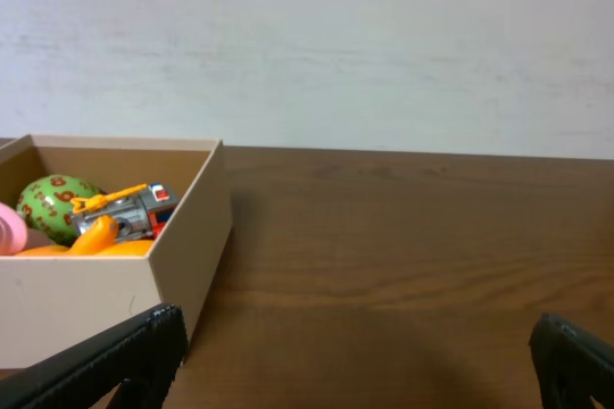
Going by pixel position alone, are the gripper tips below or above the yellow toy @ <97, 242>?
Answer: Below
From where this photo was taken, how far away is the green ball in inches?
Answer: ~12.8 in
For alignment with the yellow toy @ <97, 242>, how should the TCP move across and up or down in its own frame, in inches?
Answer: Left: 7.8 in, down: 2.8 in
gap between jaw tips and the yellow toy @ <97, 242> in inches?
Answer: ~10.6 in
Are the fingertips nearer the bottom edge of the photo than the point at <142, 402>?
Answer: No
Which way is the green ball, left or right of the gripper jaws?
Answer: Left
